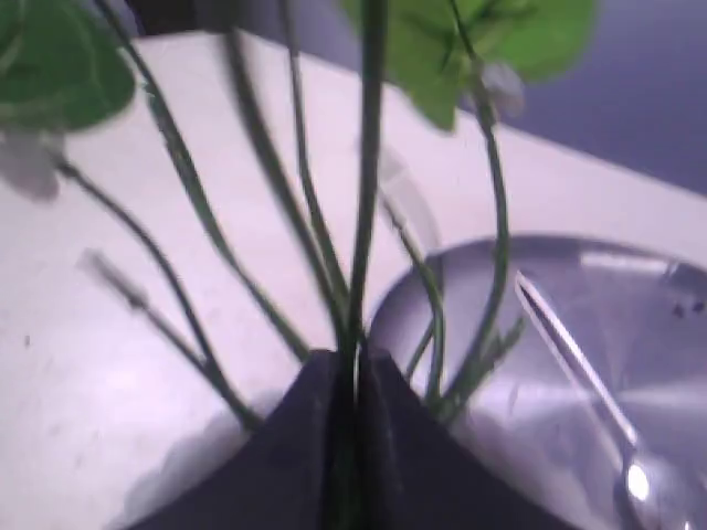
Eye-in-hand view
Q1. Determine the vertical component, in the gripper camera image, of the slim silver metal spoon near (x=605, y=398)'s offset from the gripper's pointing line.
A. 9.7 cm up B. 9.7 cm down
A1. B

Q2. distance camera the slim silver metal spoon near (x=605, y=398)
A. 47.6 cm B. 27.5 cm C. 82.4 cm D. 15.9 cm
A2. B

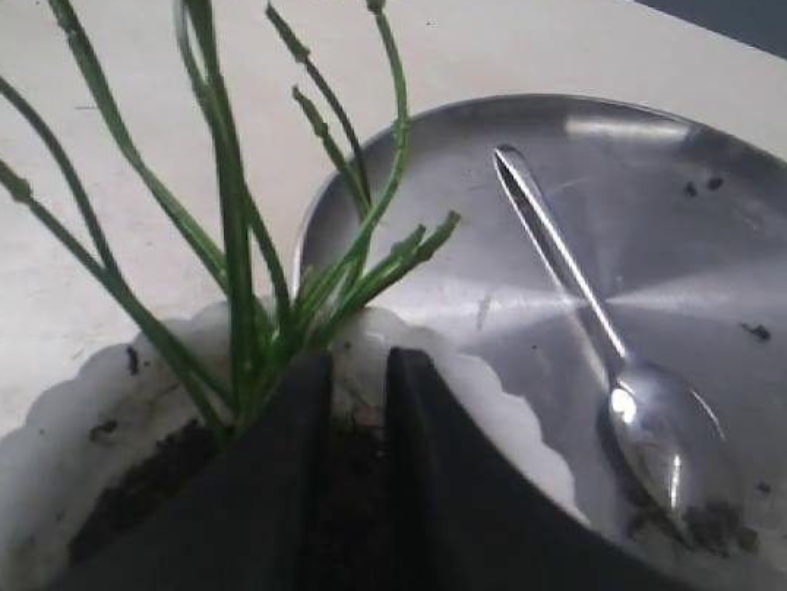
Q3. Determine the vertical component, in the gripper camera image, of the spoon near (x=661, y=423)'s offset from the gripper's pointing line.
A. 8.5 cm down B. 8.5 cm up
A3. A

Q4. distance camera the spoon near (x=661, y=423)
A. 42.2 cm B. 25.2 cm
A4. B

